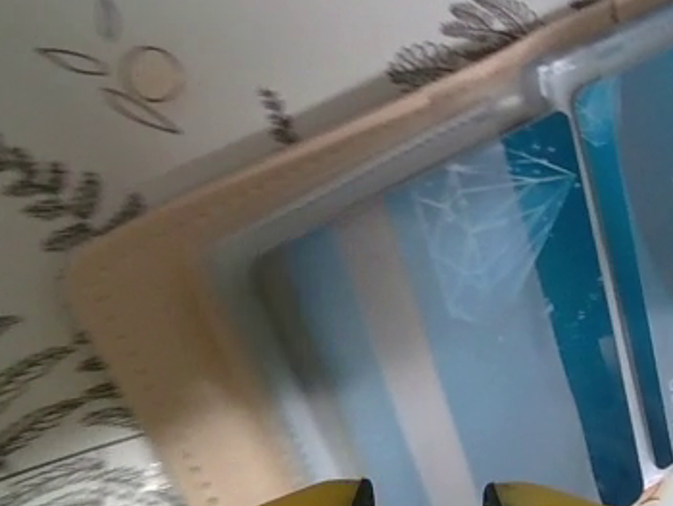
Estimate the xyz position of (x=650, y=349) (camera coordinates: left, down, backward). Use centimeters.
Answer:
(-6.2, 1.9, -14.2)

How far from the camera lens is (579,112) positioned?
12.1cm

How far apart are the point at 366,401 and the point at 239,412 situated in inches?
0.77

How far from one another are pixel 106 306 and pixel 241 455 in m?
0.032

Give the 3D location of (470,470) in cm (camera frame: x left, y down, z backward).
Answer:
(-2.4, 3.8, -13.0)

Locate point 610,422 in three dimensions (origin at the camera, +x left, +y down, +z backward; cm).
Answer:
(-5.3, 3.3, -14.2)

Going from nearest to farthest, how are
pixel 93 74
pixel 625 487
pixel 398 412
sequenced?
pixel 93 74
pixel 398 412
pixel 625 487

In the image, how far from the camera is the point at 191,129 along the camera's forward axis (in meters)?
0.106

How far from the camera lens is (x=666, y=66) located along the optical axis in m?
0.127

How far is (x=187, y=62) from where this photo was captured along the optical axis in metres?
0.103

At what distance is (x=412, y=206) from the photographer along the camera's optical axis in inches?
4.42

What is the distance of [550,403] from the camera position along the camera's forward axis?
0.440 ft

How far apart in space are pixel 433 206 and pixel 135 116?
4.4 cm

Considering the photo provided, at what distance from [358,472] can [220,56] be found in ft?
0.216

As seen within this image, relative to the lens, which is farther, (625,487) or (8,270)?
(625,487)

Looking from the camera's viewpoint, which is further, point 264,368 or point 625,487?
point 625,487

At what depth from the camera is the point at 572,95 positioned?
0.121 metres

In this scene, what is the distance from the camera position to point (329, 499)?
0.084 metres

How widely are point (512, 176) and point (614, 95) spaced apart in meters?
0.025

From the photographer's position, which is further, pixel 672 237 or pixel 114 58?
pixel 672 237

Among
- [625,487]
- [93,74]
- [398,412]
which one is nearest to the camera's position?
[93,74]

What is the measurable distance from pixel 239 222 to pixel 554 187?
0.052m

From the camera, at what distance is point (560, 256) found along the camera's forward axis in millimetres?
126
